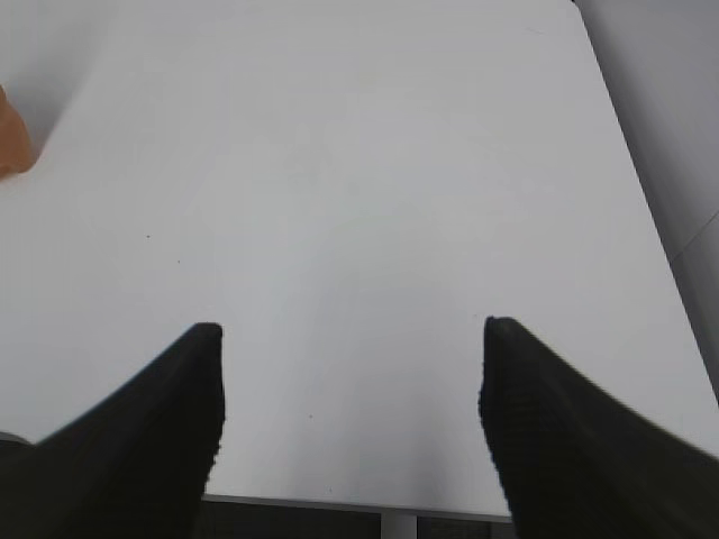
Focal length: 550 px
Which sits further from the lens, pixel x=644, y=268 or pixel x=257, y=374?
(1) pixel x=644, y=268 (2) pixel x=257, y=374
(1) pixel x=644, y=268
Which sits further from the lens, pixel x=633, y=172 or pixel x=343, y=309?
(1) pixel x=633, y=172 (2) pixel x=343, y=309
(1) pixel x=633, y=172
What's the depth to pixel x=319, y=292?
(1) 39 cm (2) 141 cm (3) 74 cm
(1) 39 cm
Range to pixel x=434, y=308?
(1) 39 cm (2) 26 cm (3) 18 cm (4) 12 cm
(1) 39 cm
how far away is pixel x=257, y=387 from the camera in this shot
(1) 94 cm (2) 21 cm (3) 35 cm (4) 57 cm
(3) 35 cm
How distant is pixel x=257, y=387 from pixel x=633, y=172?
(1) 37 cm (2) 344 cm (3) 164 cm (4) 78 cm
(1) 37 cm
